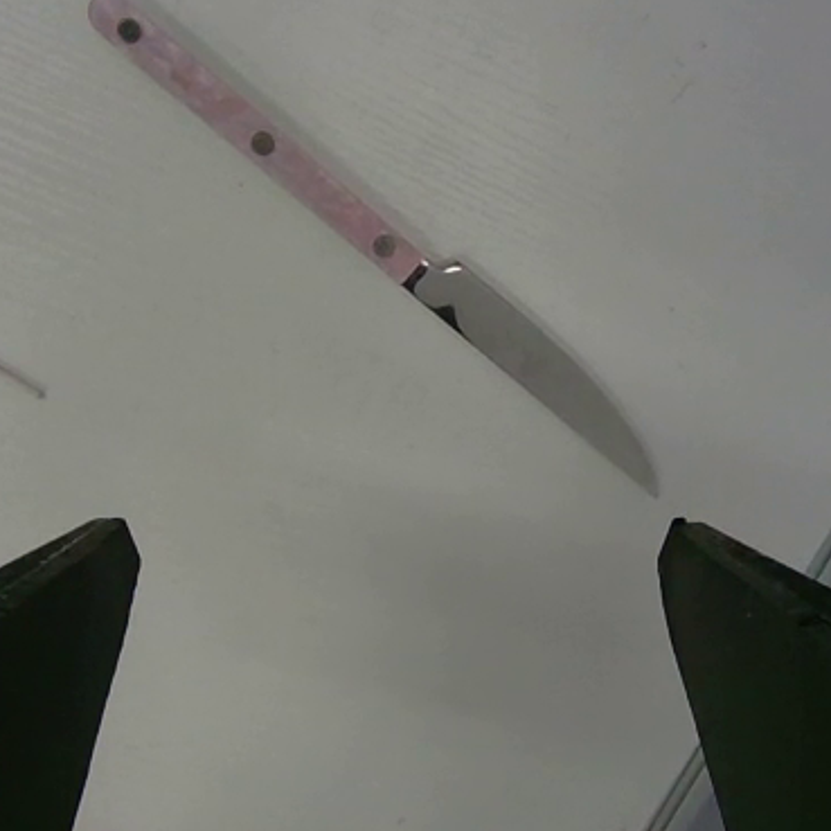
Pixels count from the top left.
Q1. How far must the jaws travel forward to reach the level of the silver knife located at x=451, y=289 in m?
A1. The silver knife is 0.132 meters ahead.

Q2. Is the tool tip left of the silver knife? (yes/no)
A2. Yes.

